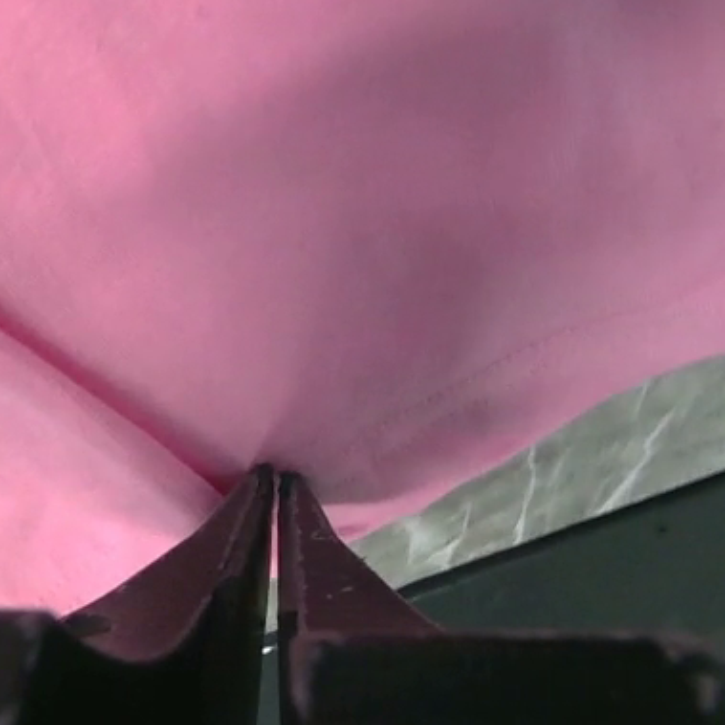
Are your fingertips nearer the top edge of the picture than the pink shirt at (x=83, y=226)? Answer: No
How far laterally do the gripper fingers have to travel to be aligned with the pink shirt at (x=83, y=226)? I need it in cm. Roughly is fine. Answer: Left 3cm
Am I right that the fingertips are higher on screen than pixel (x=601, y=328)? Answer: No
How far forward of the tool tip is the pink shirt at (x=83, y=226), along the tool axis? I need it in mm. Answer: Around 7mm
